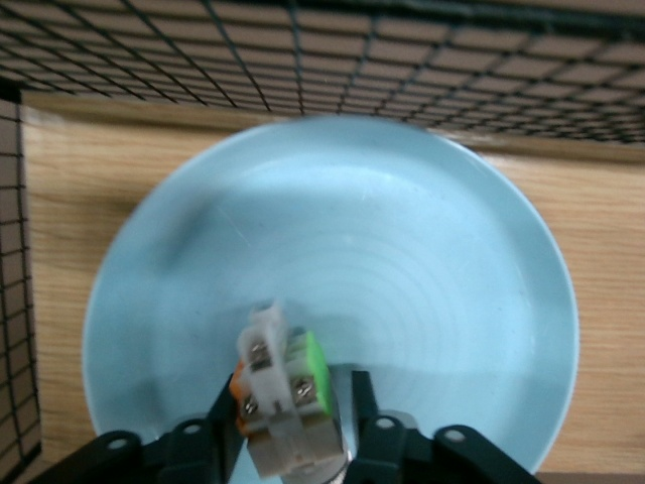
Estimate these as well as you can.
Input: Which object has the greater depth, the terminal block near x=286, y=395 or point x=353, y=336?
Output: Point x=353, y=336.
Input: How far do you reckon the terminal block near x=286, y=395 is from point x=353, y=336 (centimeters)? No need to be exact.
Output: Around 4 centimeters.
Input: For this image, determine the depth of point x=470, y=121. Use centimeters. No need to be exact.
Output: Around 14 centimeters.
Input: Is point x=562, y=414 less than 10 centimeters away from where the picture was taken?
Output: No.
